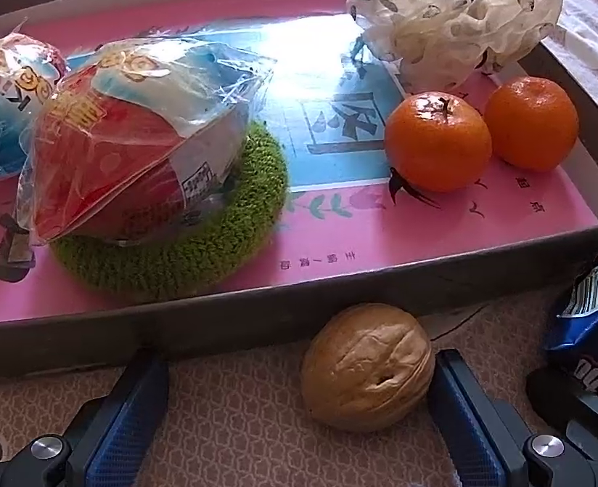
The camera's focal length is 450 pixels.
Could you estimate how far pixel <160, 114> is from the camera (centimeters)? Around 9.4 cm.
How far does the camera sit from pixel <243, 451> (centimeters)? Around 10.6 cm.
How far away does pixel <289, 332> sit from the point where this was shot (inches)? Around 4.6 in.
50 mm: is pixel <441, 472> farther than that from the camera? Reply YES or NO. YES.
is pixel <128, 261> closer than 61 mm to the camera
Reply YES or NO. NO.
